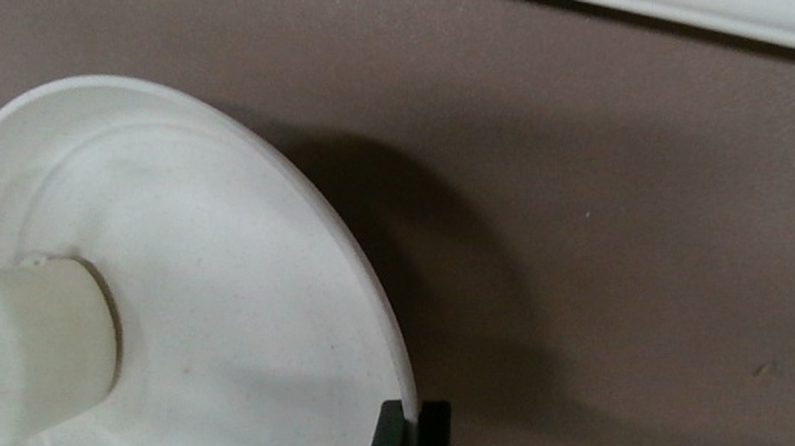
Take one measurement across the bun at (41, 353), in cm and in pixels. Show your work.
Physical span ≈ 6.0 cm
Edge pixels: (41, 259), (41, 431)
Apparent span = 431 - 259 = 172 px
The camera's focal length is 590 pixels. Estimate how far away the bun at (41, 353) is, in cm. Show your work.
Depth = focal length × physical span / apparent span = 590 × 6.0 / 172 = 20.6 cm
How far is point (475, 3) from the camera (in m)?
0.178
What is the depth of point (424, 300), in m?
0.197
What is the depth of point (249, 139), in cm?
14.7
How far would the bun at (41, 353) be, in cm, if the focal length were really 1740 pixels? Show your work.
Depth = focal length × physical span / apparent span = 1740 × 6.0 / 172 = 60.7 cm
